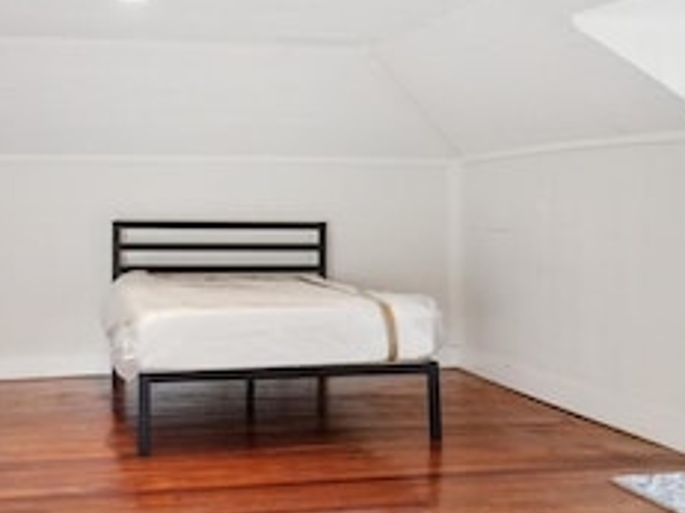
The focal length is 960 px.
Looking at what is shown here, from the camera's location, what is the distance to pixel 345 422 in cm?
551

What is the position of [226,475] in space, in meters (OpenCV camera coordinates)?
(-0.54, 0.99, 4.39)

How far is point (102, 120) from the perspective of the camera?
6.23m

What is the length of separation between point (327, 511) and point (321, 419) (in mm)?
1630

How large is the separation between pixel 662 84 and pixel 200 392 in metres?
3.36

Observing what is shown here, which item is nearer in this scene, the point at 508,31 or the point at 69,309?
the point at 508,31

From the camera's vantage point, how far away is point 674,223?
5.02m

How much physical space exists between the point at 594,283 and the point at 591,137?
83cm

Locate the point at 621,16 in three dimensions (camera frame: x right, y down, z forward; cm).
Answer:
(126, -111, 444)

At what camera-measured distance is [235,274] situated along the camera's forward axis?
687cm

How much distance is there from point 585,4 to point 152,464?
289 centimetres

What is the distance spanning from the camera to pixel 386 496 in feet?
13.5

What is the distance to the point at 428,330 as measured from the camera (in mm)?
5152

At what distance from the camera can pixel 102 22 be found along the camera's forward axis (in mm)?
5027

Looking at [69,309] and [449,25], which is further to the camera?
[69,309]

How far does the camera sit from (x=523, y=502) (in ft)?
13.4

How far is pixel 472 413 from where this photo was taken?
5786 mm

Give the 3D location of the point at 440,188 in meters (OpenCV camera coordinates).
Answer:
(0.73, -0.54, 7.47)

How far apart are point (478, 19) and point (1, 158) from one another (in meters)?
3.49

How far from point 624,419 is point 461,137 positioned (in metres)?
2.36
